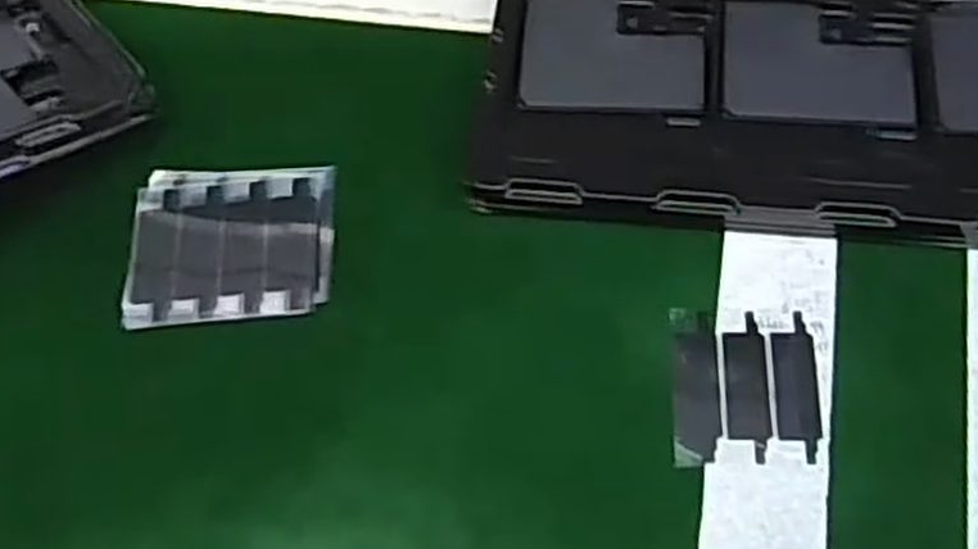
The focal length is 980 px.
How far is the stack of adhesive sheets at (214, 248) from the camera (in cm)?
47.1
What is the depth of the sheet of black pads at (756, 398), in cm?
43.3
